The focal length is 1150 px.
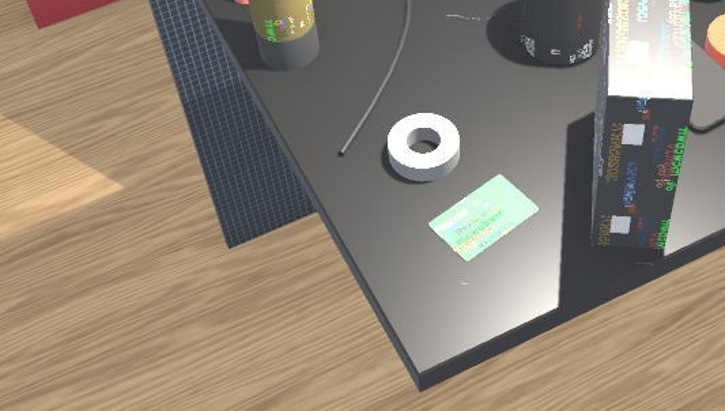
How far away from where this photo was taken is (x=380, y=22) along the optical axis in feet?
3.876

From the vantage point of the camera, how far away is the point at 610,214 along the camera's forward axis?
0.952m

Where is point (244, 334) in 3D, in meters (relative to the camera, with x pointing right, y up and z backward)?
(-0.205, -0.223, -2.028)

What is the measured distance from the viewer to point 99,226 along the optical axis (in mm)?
2202

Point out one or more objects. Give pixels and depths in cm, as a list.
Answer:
- box [641,101]: 83.9 cm

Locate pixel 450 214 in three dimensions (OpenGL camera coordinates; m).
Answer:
(0.079, -0.008, -1.024)

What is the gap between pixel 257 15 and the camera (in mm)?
1102

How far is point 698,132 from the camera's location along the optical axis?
3.454ft

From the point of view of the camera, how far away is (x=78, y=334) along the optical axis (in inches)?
81.15

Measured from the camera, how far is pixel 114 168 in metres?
2.286

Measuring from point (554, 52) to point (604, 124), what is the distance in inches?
10.02

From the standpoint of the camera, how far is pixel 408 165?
1039 millimetres
